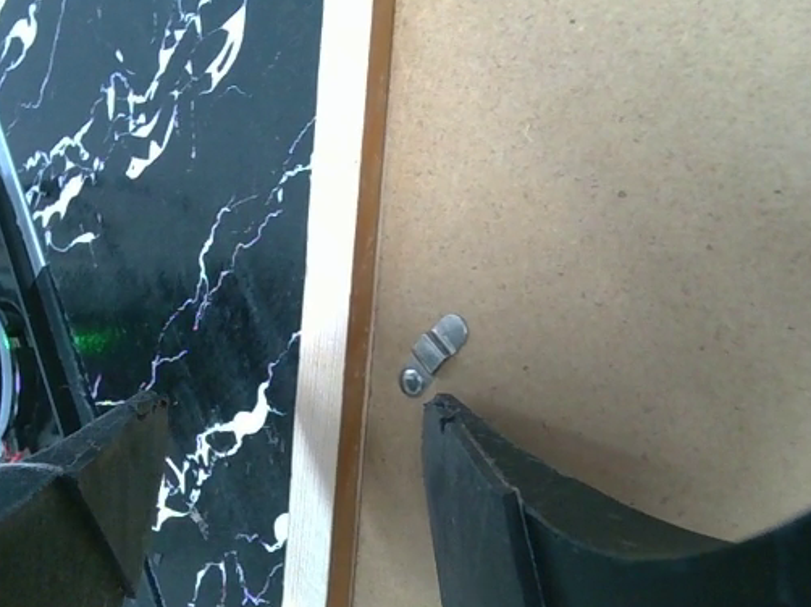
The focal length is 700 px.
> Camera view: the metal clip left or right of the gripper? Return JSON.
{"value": "right"}
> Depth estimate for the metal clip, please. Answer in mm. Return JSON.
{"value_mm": 153}
